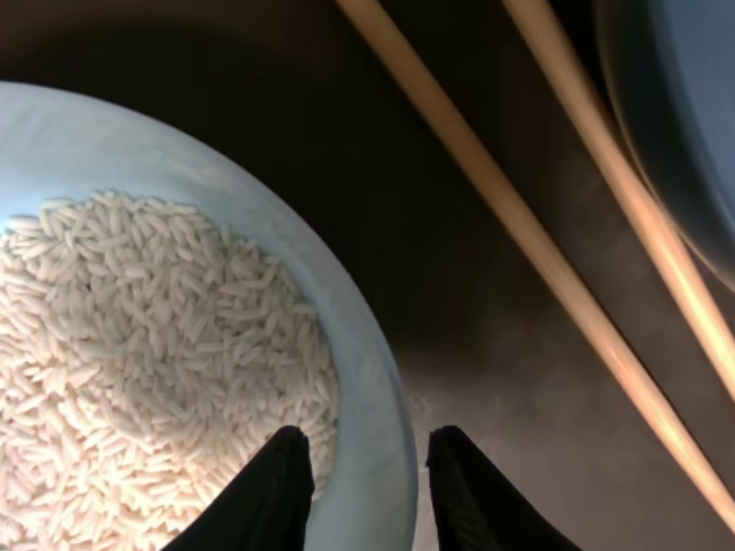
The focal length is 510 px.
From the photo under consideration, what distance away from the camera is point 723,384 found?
132 mm

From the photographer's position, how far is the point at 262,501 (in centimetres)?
6.7

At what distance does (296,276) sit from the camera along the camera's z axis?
10.2 centimetres

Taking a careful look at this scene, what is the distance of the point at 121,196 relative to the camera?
97mm

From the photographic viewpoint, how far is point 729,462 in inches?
5.36

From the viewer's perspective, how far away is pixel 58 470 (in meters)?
0.097

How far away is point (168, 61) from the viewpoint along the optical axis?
0.365 feet

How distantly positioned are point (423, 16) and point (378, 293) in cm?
6.4

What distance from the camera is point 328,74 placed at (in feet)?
0.374

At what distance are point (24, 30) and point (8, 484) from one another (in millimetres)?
94

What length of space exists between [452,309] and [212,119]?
0.071 meters

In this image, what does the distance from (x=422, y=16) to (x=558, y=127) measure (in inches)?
1.59

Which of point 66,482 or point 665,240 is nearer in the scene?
point 66,482

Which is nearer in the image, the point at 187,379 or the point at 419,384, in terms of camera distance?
the point at 187,379

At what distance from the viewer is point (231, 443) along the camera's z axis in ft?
0.328

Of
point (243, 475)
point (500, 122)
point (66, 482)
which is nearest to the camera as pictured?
point (243, 475)

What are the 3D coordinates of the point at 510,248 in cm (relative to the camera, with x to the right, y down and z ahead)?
(3.4, -0.7, 12.3)

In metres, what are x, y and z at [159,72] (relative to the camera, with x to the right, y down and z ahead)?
(-0.046, -0.045, 0.111)

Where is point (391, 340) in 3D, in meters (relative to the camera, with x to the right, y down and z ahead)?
(0.006, 0.016, 0.125)

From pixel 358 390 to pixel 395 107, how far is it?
0.063m

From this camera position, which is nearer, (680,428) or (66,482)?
(66,482)

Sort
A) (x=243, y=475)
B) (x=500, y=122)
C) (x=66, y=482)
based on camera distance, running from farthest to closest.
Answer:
(x=500, y=122) → (x=66, y=482) → (x=243, y=475)
